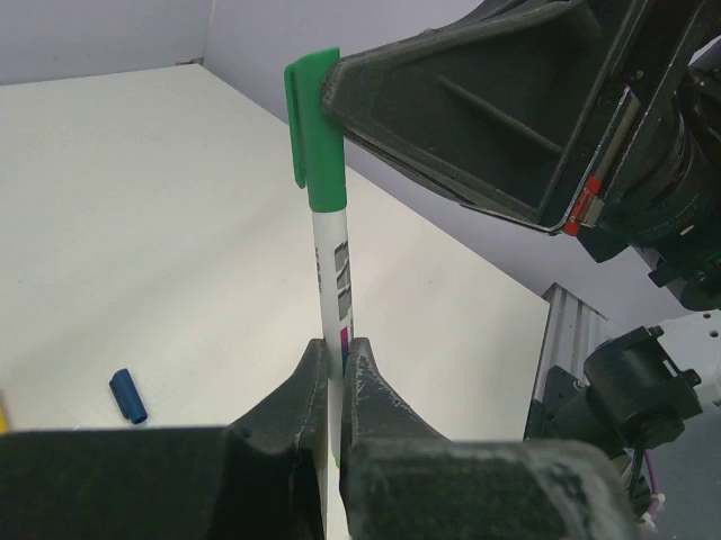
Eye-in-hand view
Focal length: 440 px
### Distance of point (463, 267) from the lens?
64.5 cm

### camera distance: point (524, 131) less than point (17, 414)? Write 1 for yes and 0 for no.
1

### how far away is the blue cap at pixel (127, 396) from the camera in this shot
31.0 cm

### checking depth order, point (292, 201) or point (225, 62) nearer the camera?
point (292, 201)

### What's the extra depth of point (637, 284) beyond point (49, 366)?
34.6 cm

